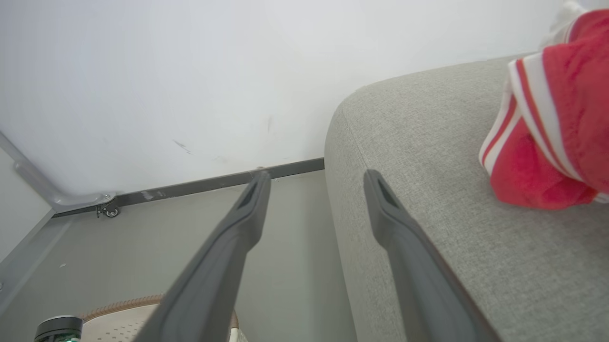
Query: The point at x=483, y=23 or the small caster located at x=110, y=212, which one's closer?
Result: the point at x=483, y=23
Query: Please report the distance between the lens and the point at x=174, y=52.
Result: 55.6cm
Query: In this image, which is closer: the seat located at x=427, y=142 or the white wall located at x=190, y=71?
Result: the seat
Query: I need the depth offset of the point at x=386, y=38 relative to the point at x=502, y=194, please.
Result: 41.8cm
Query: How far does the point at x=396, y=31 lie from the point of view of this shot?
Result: 55.1cm
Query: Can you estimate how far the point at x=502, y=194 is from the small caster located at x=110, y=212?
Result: 103.6cm
